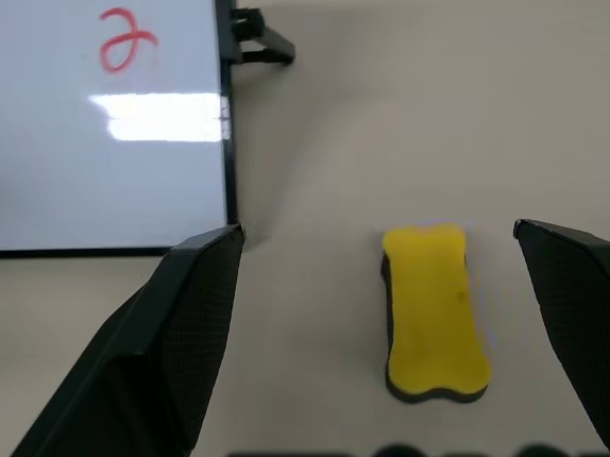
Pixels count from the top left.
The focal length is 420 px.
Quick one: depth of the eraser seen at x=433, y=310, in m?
roughly 0.17 meters
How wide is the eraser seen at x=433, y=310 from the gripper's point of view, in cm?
roughly 4 centimeters
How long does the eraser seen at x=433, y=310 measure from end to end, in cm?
roughly 7 centimeters
